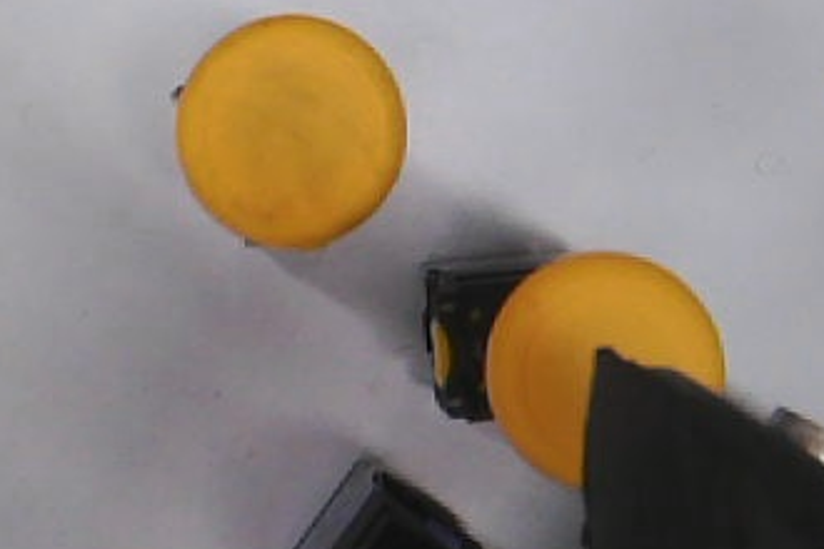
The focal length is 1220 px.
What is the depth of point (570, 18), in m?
0.28
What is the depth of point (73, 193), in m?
0.27
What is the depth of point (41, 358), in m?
0.27
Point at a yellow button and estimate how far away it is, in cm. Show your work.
Pixel: (293, 116)
Endpoints: (211, 211), (372, 50)
Size in pixels = sqrt((372 - 211)^2 + (211 - 50)^2) = 228 px
True size: about 3.8 cm
Depth = focal length * true size / size in pixels = 1220 * 3.8 / 228 = 20.3 cm
